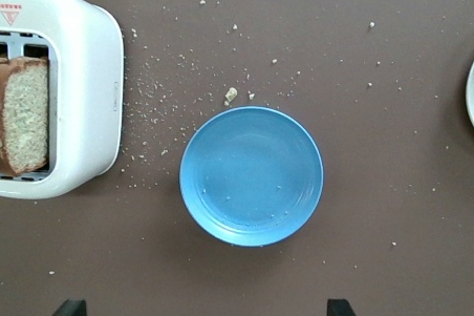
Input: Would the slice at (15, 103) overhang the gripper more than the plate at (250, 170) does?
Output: No.
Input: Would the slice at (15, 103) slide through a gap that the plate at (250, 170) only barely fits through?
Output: Yes.
